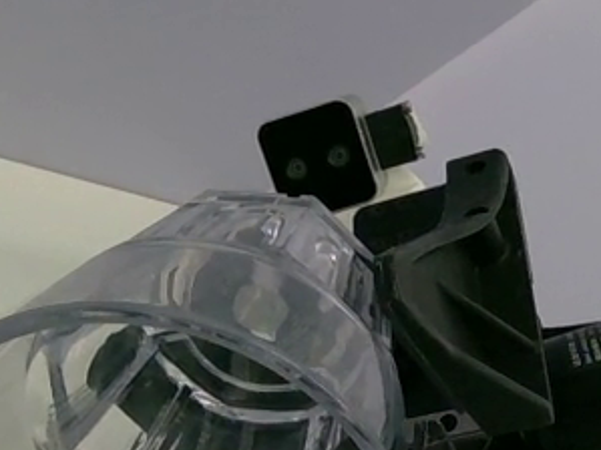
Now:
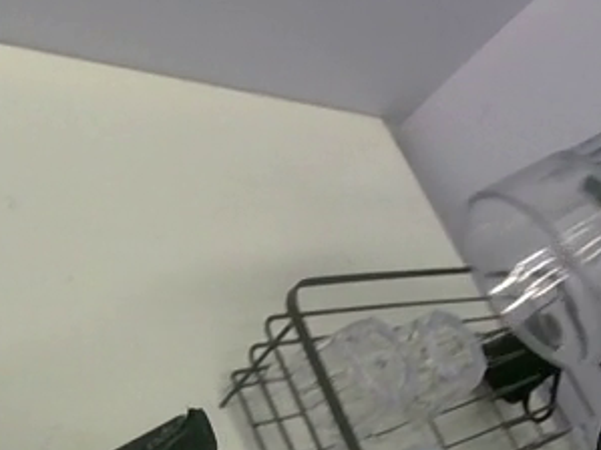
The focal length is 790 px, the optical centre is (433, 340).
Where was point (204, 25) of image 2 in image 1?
[20, 103]
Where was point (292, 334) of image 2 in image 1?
hidden
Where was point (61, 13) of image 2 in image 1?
out of view
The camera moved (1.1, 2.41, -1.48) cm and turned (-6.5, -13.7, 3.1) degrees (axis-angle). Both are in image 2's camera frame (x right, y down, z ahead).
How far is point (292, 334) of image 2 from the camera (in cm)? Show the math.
Match in image 1: hidden, so can't triangulate
Estimated depth: about 65.5 cm
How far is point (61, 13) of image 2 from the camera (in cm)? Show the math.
Match in image 1: out of view, so can't triangulate
Estimated depth: about 58.8 cm
